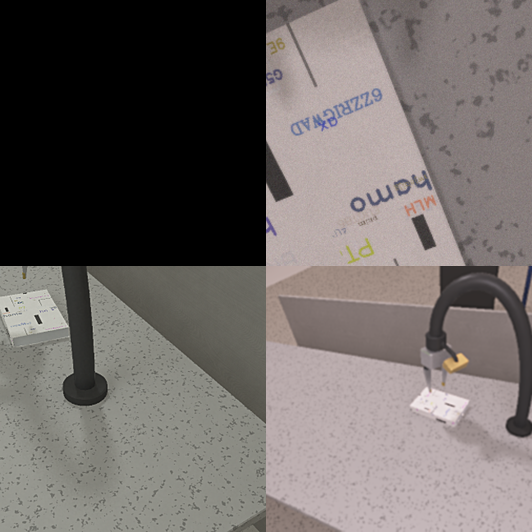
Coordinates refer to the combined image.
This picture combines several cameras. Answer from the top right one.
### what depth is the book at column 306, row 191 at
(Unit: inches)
9.6 inches

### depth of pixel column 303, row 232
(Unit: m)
0.250 metres

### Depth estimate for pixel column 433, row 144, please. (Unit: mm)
274 millimetres

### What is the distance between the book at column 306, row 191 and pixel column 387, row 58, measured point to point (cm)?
8.3 centimetres

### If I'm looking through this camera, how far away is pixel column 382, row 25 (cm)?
25.7 centimetres

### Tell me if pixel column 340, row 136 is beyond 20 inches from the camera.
no

